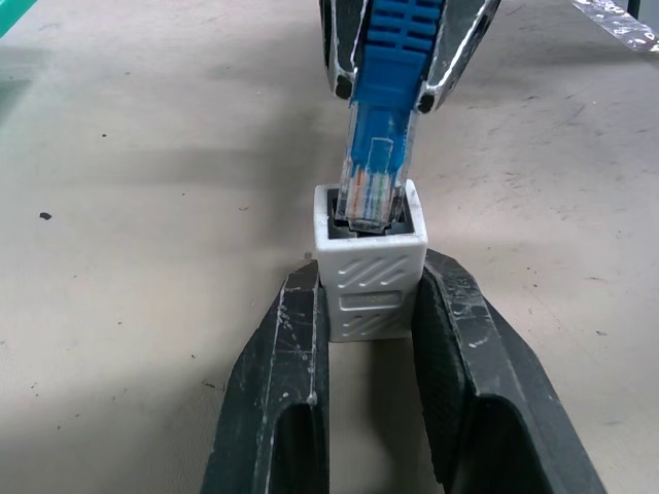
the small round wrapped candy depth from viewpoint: small round wrapped candy not visible
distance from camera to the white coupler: 7.9 centimetres
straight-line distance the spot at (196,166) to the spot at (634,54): 18.7 centimetres
